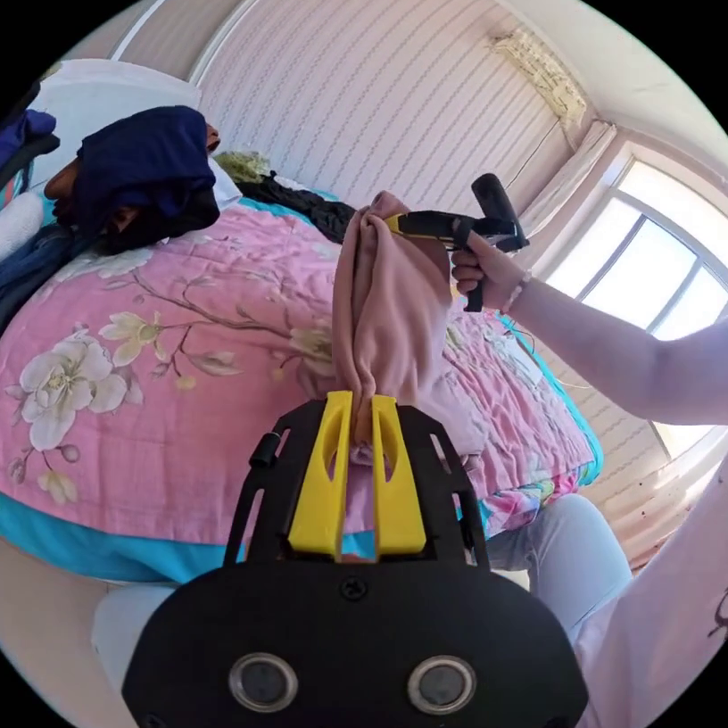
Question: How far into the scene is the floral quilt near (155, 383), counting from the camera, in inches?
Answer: Approx. 6.4 inches.

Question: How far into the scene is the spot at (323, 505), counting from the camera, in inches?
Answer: Approx. 2.6 inches.

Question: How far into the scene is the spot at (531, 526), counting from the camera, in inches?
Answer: Approx. 14.7 inches.

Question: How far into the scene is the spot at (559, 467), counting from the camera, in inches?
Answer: Approx. 17.3 inches.

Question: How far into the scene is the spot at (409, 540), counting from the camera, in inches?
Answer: Approx. 2.2 inches.

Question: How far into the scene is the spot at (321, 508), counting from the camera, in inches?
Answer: Approx. 2.5 inches.

